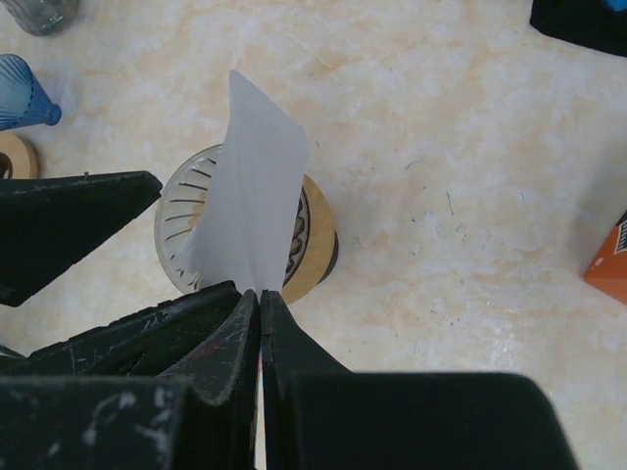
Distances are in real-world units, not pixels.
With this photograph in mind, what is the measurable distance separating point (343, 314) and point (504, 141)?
0.24 m

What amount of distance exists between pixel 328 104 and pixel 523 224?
0.772 ft

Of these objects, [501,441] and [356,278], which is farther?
[356,278]

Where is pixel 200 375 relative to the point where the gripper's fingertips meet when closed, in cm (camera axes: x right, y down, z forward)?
(-0.2, 0.4, -7.4)

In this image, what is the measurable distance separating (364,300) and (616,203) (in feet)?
0.81

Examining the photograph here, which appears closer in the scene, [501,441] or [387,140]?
[501,441]

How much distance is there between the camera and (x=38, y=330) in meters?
0.53

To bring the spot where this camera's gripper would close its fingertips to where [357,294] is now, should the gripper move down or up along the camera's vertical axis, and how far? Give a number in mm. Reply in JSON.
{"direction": "down", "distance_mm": 41}

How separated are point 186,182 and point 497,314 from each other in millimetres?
317

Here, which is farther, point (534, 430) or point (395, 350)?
point (395, 350)

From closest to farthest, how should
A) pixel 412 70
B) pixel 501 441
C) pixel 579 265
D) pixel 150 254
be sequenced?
pixel 501 441, pixel 579 265, pixel 412 70, pixel 150 254

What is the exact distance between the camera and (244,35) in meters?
0.51

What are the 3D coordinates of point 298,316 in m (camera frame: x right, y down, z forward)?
(-0.018, 0.089, 0.460)

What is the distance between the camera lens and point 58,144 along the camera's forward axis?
1.799ft

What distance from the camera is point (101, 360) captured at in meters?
0.10

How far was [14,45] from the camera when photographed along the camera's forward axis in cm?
58.1

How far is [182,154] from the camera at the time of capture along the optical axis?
0.51m

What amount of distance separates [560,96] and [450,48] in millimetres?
117

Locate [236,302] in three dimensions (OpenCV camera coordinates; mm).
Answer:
(-25, 22, 136)

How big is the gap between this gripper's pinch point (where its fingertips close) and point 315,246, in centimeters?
16.4

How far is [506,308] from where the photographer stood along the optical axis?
0.42 metres

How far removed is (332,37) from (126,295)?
1.284 ft

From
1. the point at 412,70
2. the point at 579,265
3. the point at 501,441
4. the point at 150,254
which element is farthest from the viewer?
the point at 150,254

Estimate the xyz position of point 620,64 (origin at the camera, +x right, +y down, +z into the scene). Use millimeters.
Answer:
(288, -161, 425)

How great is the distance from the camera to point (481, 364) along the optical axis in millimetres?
421

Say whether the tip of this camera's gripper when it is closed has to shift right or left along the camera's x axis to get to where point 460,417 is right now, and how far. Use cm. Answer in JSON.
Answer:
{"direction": "right", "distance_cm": 2.9}

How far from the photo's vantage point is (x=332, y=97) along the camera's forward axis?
47.7 cm
